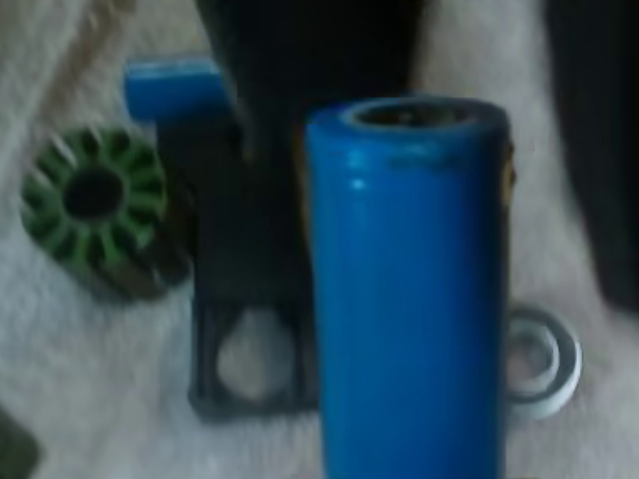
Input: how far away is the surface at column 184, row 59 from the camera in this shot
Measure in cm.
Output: 31.4 cm
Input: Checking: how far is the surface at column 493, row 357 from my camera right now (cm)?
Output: 7.9 cm
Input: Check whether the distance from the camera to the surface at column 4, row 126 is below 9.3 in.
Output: No
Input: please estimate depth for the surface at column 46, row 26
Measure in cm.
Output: 33.8 cm
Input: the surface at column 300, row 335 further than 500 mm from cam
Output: No
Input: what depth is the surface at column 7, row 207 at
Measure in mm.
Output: 321 mm
